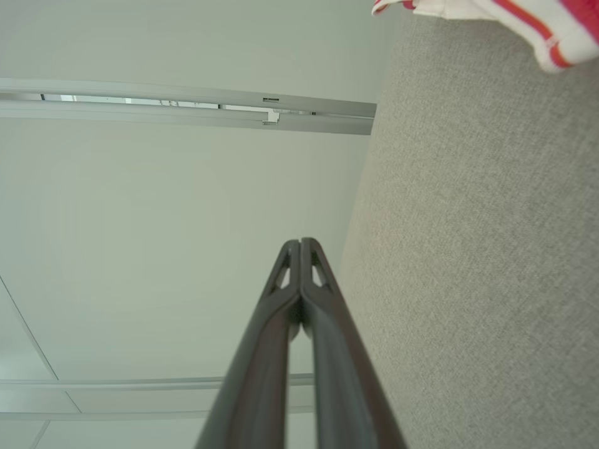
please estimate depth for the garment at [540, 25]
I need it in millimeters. Looks like 112 mm.
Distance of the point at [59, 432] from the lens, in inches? Approximately 37.2 in.
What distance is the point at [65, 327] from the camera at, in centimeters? 78.6 cm or so.
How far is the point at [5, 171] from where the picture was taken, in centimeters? That's 56.8 cm.
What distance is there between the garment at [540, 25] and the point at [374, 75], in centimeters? Approximately 51.5 cm.
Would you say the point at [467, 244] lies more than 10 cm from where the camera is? Yes
